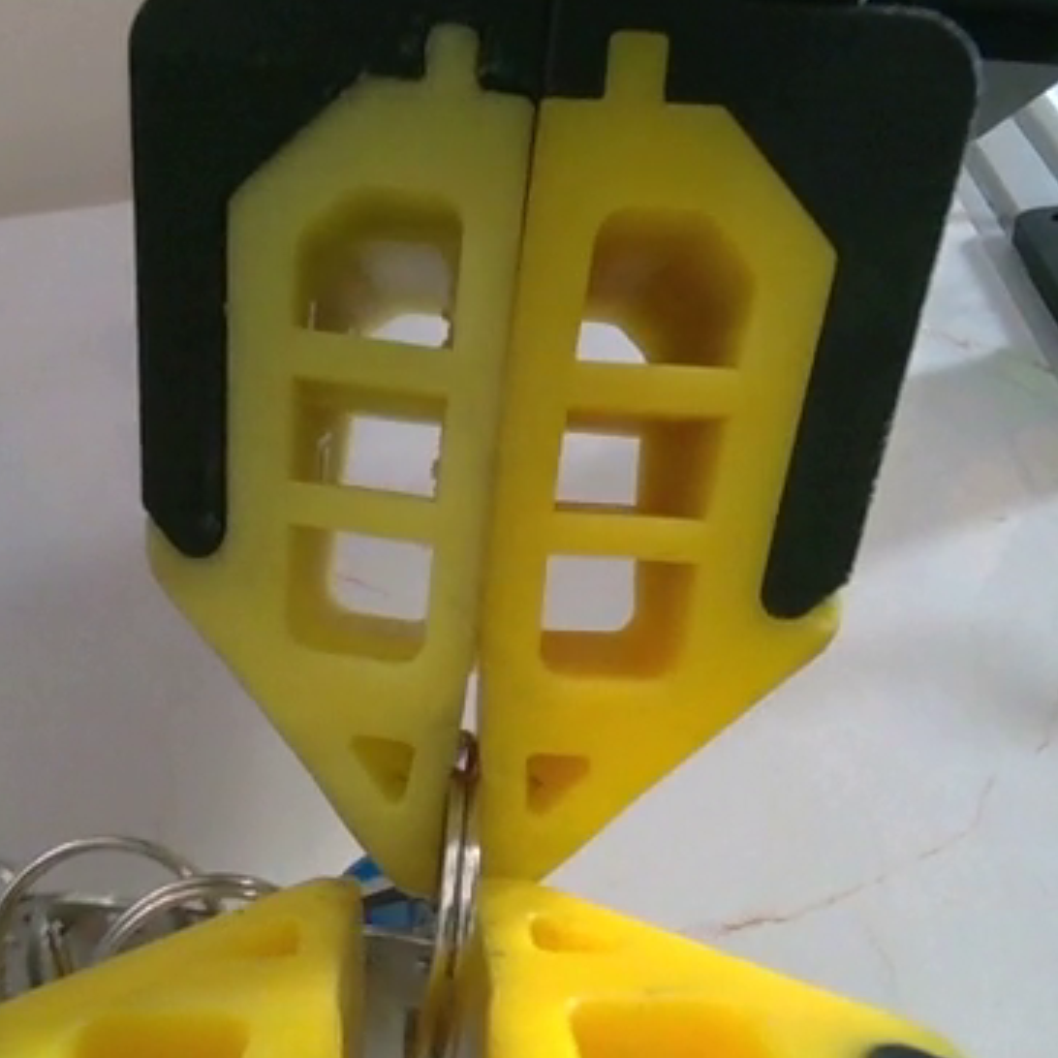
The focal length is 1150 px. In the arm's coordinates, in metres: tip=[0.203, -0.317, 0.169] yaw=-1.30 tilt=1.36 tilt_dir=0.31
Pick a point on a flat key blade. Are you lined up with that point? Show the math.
Flat key blade: at (402, 1010)
Going straight down, the gripper lands at: (416, 938)
Error right in the picture ≈ -0.002 m
Error up in the picture ≈ -0.004 m
Picture right, in the arm's axes = (cos(yaw), sin(yaw)) = (cos(-1.30), sin(-1.30)) = (0.267, -0.964)
Picture up, in the arm's axes = (-sin(yaw), cos(yaw)) = (0.964, 0.267)
Move = error right × picture right + error up × picture up = -0.002 × (0.267, -0.964) + (-0.004) × (0.964, 0.267) = (-0.004, 0.001) m
Target = tip + move = (0.203, -0.317) + (-0.004, 0.001) = (0.199, -0.316) m
Distance to move = √((-0.004)² + 0.001²) = 0.004 m
Lined up (within 0.02 m)? 0.004 < 0.02, so yes
